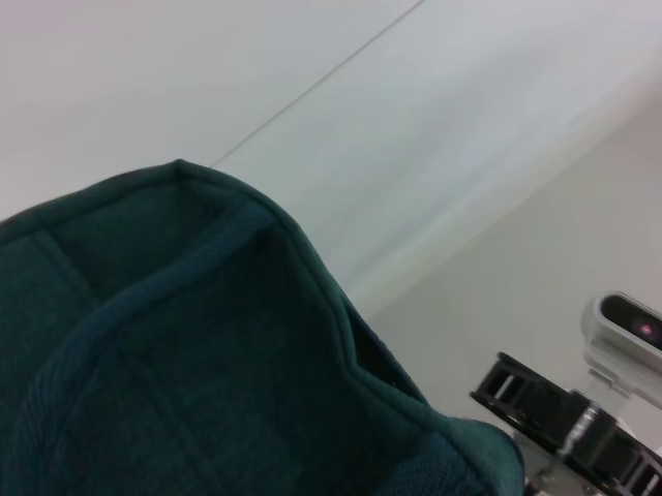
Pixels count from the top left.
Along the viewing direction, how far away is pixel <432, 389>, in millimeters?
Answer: 1584 millimeters
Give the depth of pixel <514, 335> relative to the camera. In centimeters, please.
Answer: 158.1 centimeters
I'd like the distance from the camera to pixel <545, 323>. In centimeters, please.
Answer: 157.6 centimeters
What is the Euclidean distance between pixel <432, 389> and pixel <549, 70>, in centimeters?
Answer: 89.5 centimeters
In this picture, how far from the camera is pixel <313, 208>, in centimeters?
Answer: 82.0 centimeters
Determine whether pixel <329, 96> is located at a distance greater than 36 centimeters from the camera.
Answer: Yes
